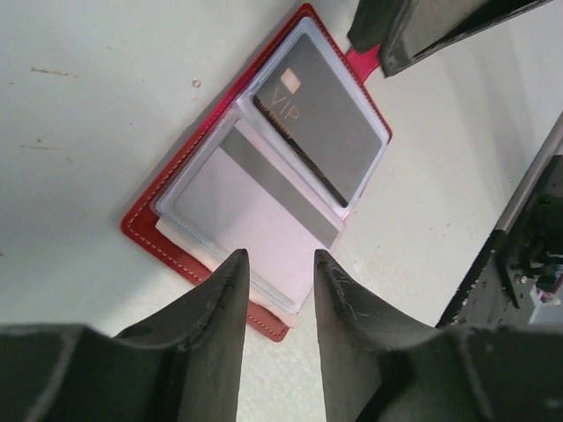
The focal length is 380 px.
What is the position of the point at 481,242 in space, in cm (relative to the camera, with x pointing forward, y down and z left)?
(34.9, 2.9, -18.7)

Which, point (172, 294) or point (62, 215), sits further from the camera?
point (172, 294)

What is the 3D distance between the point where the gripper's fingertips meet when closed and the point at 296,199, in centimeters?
5.6

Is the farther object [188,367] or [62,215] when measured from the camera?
[62,215]

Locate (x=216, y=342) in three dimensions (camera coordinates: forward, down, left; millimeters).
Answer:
(74, 26, 13)

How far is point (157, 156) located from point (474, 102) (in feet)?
0.97

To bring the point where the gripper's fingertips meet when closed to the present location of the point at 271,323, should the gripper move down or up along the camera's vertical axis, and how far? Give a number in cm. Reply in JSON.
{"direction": "down", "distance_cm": 4.0}

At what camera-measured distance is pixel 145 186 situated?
16.2 centimetres

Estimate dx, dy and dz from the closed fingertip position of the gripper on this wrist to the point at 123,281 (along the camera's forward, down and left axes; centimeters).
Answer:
(0.8, 1.1, 6.5)

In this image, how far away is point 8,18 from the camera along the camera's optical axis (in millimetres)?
132

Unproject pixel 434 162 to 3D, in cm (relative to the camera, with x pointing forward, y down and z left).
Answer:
(29.8, -3.9, -12.1)

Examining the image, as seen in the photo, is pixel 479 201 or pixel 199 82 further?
pixel 479 201

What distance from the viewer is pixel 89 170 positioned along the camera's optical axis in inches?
5.85

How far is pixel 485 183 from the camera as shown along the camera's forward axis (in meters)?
0.35

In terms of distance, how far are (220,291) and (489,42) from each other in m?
0.38

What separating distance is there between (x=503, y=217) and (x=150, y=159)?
14.13 inches

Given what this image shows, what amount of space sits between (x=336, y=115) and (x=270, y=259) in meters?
0.09

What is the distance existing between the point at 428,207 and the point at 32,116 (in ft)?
0.86

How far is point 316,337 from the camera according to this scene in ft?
0.73

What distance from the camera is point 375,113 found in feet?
0.78

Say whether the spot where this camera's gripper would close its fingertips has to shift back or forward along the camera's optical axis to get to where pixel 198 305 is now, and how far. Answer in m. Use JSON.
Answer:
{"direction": "back", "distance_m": 0.060}

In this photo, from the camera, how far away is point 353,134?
22.5 centimetres

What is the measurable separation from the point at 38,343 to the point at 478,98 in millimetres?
386

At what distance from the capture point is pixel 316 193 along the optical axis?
207 mm

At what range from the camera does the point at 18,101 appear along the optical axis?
0.440 ft

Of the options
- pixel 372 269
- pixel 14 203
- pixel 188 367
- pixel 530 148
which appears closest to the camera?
pixel 188 367

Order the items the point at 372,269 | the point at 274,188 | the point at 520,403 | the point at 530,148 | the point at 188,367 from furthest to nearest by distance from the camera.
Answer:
the point at 530,148 → the point at 372,269 → the point at 274,188 → the point at 188,367 → the point at 520,403
